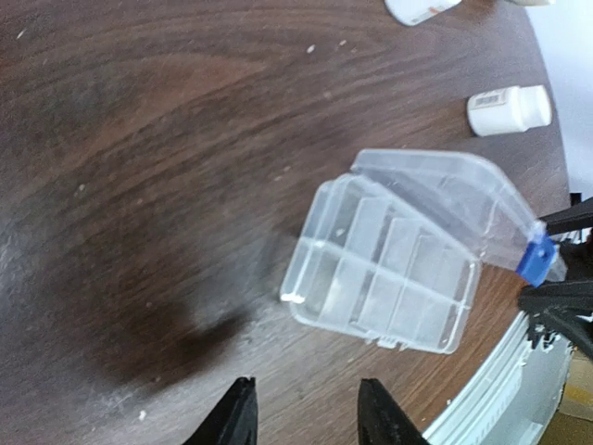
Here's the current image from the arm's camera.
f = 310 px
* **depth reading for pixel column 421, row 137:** 0.174 m
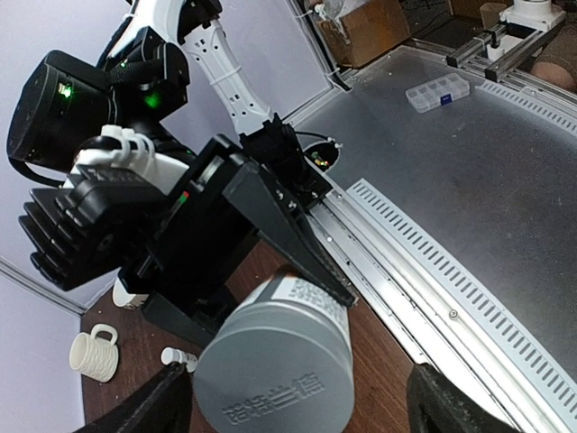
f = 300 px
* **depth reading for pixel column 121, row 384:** 0.514 m
